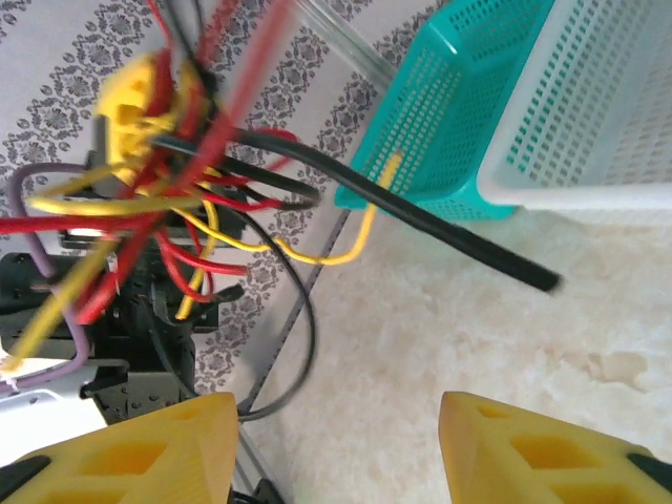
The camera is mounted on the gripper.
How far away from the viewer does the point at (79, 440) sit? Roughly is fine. About 0.07 meters.
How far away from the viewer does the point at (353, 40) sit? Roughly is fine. About 0.81 meters.
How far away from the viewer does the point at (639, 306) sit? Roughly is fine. About 0.31 meters.
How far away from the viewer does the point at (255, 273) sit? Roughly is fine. About 0.78 meters.
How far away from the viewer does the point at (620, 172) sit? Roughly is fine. About 0.37 meters.
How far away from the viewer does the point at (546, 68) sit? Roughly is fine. About 0.38 meters.
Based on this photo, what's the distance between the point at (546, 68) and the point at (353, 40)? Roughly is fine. I get 0.52 meters.
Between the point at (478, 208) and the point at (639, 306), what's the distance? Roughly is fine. Just about 0.17 meters.
